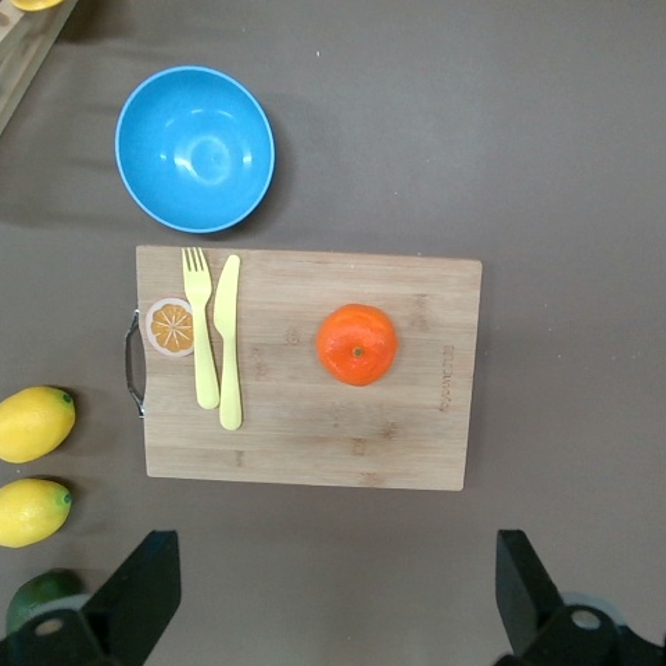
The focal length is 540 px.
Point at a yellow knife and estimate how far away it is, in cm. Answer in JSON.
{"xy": [228, 283], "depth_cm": 51.7}
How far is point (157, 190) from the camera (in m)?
0.479
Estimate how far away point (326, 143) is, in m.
0.506
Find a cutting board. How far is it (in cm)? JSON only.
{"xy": [315, 430], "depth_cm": 54.9}
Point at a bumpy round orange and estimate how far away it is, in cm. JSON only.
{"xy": [358, 343], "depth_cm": 47.1}
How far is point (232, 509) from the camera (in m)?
0.575
